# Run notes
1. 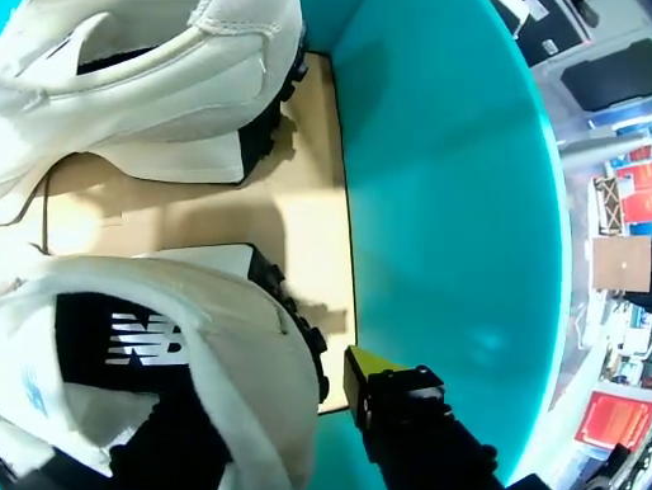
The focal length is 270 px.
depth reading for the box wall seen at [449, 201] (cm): 9.5
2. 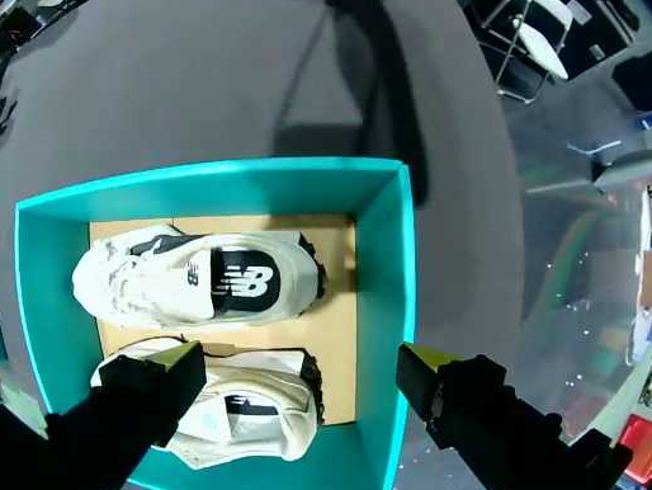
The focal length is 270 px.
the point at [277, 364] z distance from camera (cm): 25.7
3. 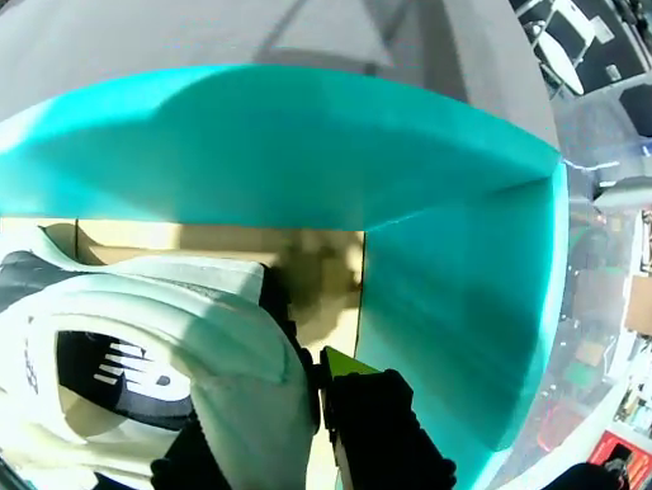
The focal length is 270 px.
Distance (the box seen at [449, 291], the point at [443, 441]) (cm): 5.6
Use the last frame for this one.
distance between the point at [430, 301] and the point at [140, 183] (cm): 10.9
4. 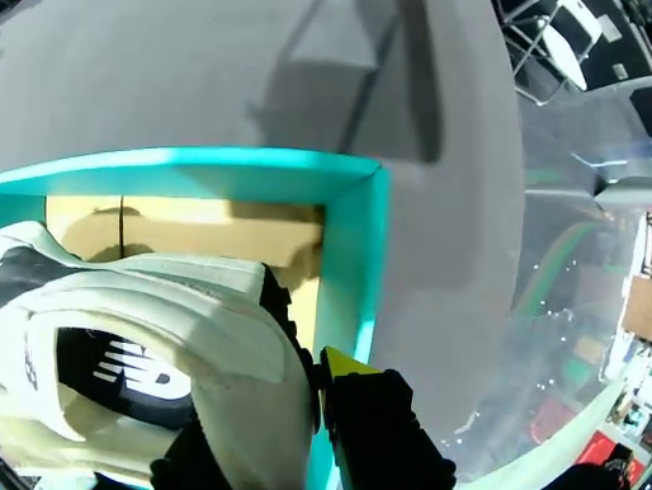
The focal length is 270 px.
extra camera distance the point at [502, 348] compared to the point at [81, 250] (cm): 11.8
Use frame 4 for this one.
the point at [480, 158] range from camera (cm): 28.4
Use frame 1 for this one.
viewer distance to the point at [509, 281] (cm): 7.0
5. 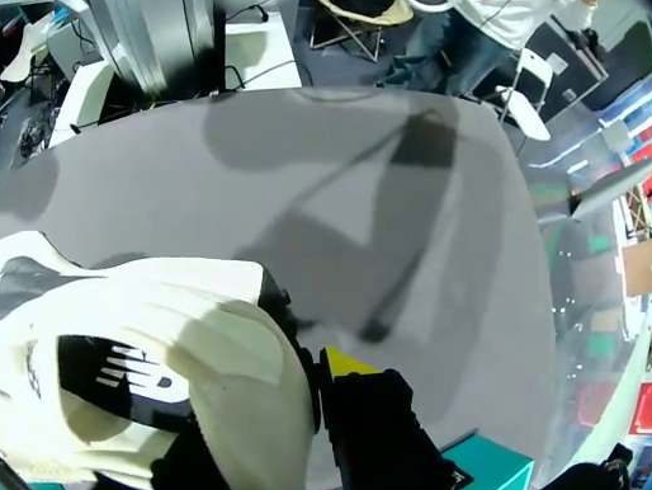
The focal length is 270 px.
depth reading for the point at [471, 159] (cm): 43.0
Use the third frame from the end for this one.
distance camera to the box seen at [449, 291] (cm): 8.5
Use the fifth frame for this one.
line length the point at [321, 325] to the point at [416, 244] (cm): 17.2
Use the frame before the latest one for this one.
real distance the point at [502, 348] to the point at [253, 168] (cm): 42.4
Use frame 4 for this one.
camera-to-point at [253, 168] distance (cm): 11.8
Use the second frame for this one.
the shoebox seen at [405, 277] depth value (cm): 17.3
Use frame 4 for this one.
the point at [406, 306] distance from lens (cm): 28.8
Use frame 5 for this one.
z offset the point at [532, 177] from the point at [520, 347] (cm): 125.9
